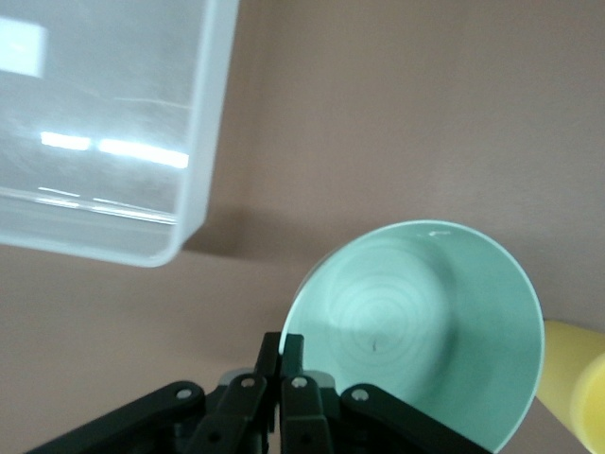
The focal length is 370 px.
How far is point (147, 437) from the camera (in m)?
0.10
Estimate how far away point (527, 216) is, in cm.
29.0
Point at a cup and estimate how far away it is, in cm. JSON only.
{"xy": [423, 311], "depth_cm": 19.8}
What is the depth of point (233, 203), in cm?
27.5
